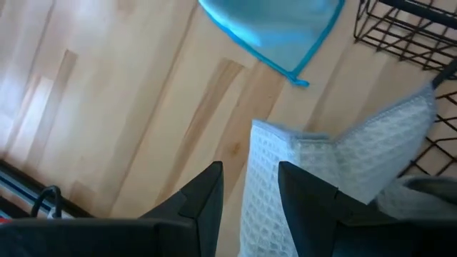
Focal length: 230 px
Robot, is the pale grey-white waffle towel @ <321, 164> under 7.2 cm from your finger tips? (Y/N) Y
